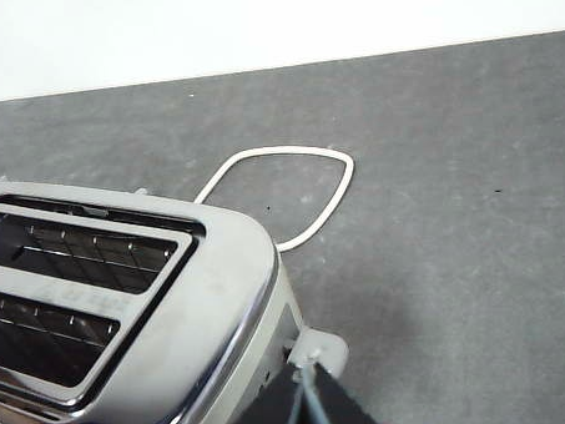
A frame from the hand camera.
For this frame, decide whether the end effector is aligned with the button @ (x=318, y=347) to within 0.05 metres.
No
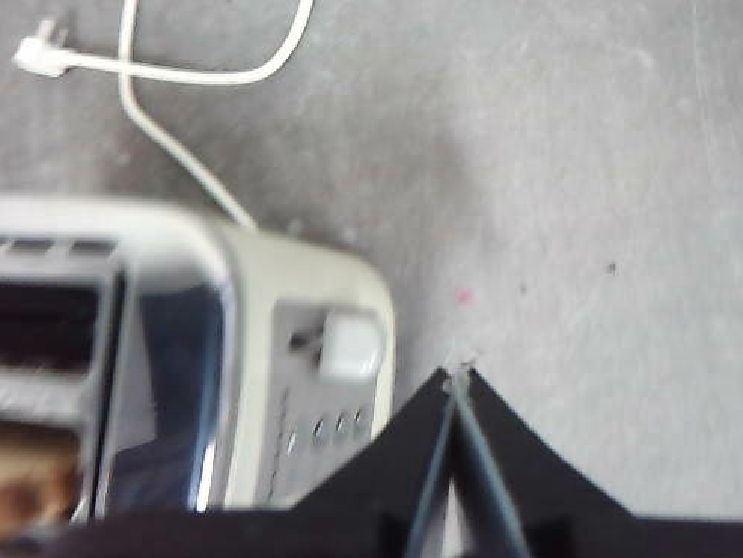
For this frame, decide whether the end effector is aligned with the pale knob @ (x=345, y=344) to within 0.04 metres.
No
